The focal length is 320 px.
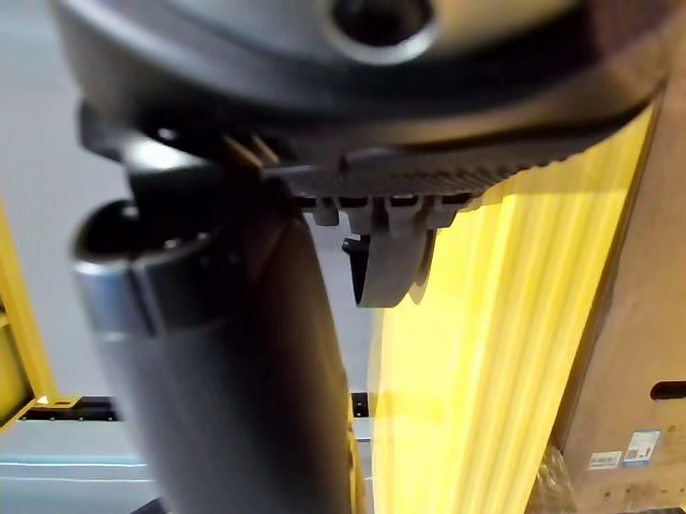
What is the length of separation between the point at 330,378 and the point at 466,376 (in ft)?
0.305

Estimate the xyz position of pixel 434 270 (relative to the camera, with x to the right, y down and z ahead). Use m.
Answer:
(0.048, 0.005, 0.185)

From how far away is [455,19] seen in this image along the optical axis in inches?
1.60

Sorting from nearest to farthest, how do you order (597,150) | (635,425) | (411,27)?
1. (411,27)
2. (597,150)
3. (635,425)

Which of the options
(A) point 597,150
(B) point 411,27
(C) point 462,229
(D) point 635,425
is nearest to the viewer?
(B) point 411,27

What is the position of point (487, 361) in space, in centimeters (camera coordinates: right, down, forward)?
(5.3, 3.9, 12.7)

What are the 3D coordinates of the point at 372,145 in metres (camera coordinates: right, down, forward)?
(0.004, -0.019, 0.054)

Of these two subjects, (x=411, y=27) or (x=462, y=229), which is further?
(x=462, y=229)

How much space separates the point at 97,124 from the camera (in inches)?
1.98

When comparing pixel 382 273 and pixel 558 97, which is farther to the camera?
pixel 382 273

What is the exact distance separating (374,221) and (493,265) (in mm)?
48

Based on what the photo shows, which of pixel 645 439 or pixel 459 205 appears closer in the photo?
pixel 459 205

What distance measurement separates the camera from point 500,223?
11.4cm

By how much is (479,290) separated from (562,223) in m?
0.039

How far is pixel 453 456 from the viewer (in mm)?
154

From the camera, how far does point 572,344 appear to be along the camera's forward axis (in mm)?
117

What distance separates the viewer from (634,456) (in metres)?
0.288

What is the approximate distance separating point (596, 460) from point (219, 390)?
380mm

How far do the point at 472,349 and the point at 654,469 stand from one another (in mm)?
321

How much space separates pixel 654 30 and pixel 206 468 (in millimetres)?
90

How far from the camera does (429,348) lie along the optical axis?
19.7 centimetres

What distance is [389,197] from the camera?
0.095 m

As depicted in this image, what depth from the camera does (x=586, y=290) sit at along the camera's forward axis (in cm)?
10.8
